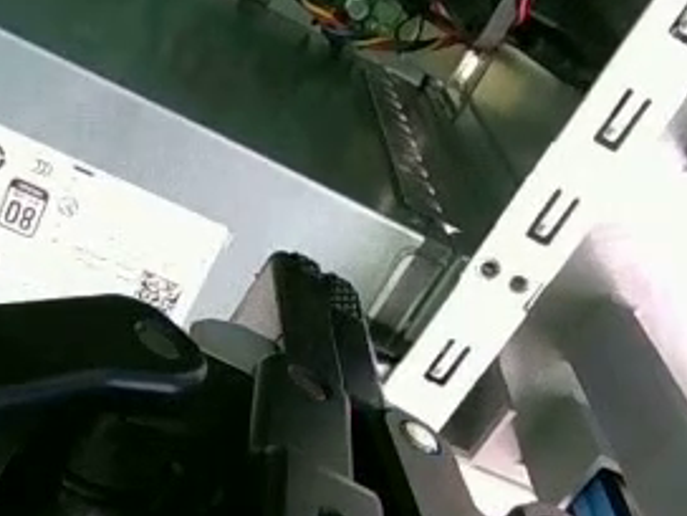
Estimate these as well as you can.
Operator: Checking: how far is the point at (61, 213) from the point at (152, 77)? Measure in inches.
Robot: It comes to 1.4 in.
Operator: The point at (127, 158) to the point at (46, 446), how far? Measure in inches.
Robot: Around 4.6 in, point to point.
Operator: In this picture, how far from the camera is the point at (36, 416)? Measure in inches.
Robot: Estimated at 3.7 in.
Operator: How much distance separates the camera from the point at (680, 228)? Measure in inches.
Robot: The point at (680, 228) sits about 15.5 in away.
